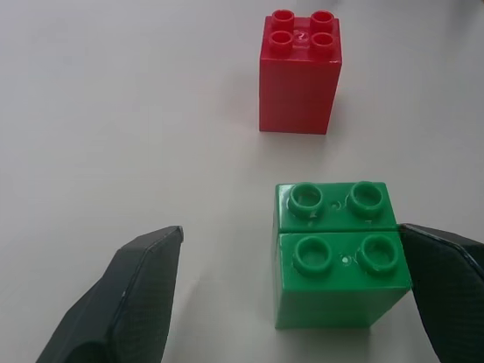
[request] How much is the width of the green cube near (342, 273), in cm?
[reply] 3.2 cm
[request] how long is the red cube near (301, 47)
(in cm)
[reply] 4.9 cm
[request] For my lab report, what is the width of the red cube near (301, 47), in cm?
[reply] 3.1 cm
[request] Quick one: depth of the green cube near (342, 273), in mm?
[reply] 84 mm
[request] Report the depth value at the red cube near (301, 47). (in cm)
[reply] 13.7 cm
